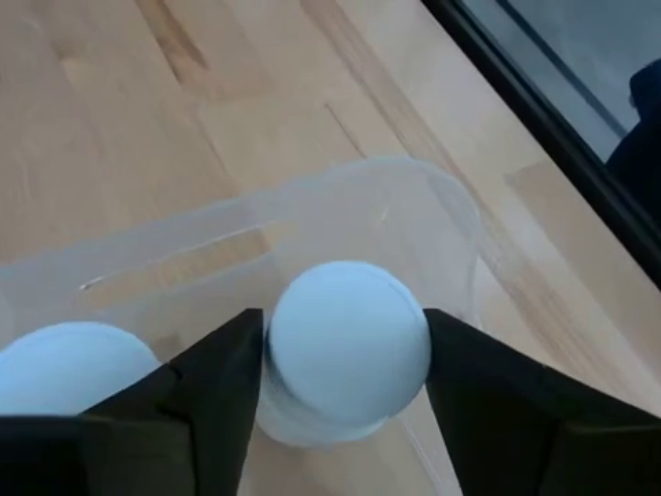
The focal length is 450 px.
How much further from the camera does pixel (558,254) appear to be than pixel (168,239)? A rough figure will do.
Approximately 5 cm
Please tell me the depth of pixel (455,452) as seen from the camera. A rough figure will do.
Approximately 9 cm
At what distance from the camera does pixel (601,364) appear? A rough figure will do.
Approximately 20 cm
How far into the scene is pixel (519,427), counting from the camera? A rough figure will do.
Approximately 7 cm
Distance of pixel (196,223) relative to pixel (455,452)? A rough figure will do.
Approximately 13 cm
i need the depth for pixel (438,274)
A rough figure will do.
Approximately 20 cm
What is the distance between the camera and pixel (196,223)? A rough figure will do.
Approximately 18 cm
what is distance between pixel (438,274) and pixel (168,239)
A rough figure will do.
Approximately 12 cm
